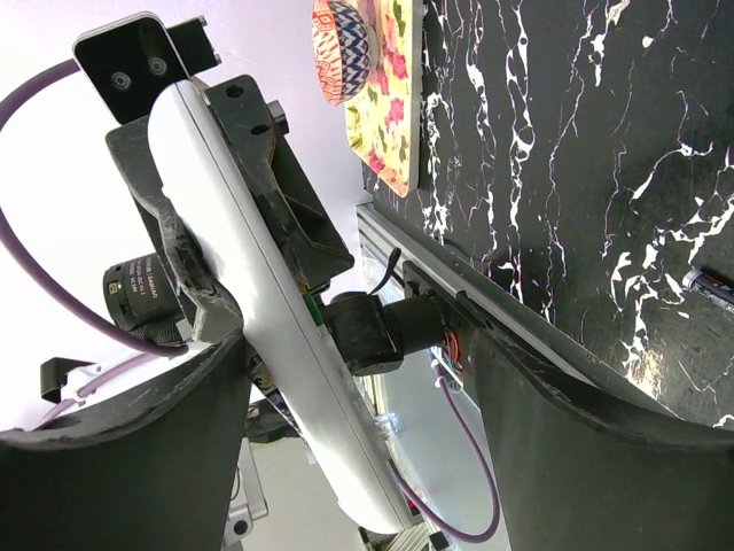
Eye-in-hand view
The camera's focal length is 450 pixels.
- i need the depth for the remote at (248,258)
I need it in centimetres. Number only.
= 11
- Of the battery at (713,285) and the spot at (393,145), which sits deeper in the scene?
= spot at (393,145)
- Ranking the spot at (216,450) and the spot at (130,268) by distance from the camera, which comes out farther?
= spot at (130,268)
- Estimate the camera's range to the spot at (377,154). I need it in centimetres. Number only.
= 60
- As seen in the photo, which lies farther from the camera: the spot at (457,522) or the spot at (283,381)?
= spot at (457,522)
- I'm wondering how far the remote at (248,258) is from the battery at (713,285). I need it in centimetres. Number only.
= 22
